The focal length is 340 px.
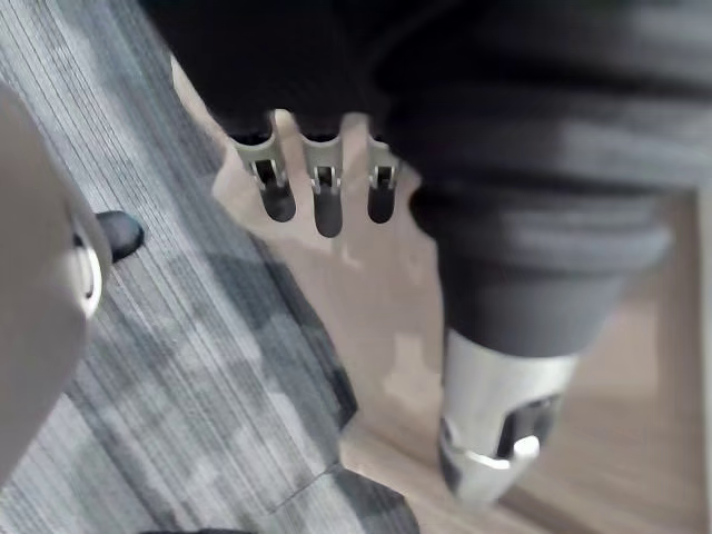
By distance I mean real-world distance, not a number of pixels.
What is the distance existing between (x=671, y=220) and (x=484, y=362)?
108 millimetres

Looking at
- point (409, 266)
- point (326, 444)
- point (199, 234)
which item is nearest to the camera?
point (409, 266)

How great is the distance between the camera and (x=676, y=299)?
13.0 centimetres

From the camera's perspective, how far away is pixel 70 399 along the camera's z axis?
1.504 feet

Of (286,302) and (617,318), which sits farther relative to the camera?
(286,302)

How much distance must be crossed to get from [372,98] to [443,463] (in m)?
0.090

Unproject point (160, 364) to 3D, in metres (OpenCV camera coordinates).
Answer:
(-0.308, 0.133, 0.505)

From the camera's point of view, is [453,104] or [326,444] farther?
[326,444]

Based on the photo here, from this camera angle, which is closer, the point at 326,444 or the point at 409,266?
the point at 409,266

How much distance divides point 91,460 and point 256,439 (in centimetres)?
22.8

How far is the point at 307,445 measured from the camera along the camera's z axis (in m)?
0.624

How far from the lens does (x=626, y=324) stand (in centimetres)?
14.2

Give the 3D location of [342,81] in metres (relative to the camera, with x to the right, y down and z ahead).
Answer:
(-0.005, -0.039, 0.067)

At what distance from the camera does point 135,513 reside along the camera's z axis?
50.6 centimetres

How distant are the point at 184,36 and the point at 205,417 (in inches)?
23.19

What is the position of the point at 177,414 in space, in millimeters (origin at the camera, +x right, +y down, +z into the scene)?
(-291, 214, 520)

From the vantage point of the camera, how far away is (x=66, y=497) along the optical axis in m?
0.465

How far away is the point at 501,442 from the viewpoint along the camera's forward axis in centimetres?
7.3

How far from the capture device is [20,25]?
411 mm

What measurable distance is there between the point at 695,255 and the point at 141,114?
60.2cm

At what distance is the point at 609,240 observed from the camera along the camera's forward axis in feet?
0.172

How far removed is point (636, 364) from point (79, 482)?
26.26 inches

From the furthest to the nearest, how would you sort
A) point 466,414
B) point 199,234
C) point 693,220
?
point 199,234
point 693,220
point 466,414
